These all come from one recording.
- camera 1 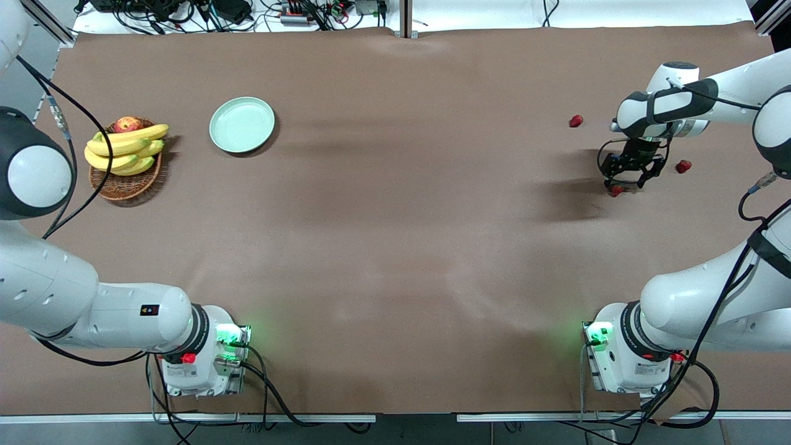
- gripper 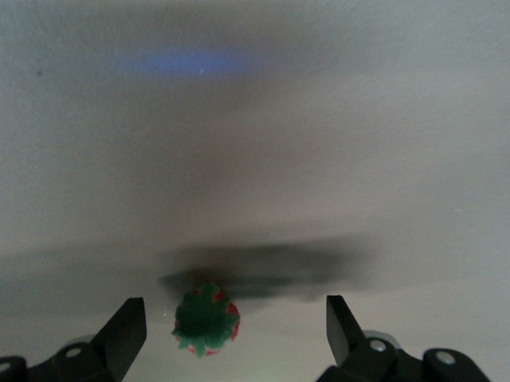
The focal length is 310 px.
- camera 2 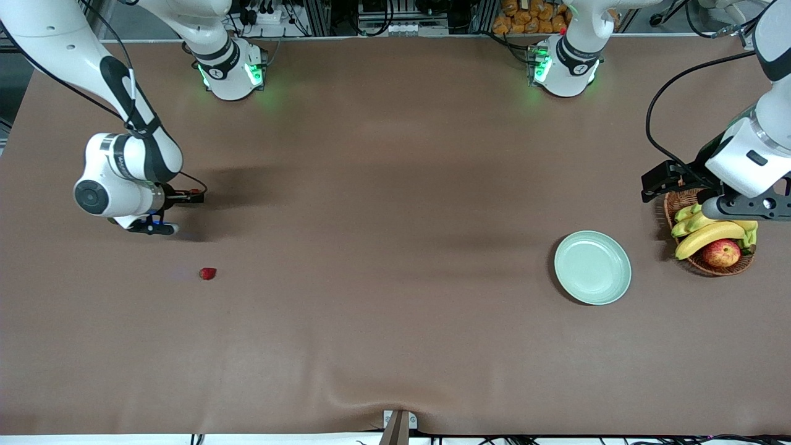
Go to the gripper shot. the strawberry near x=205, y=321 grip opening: 3.1 centimetres
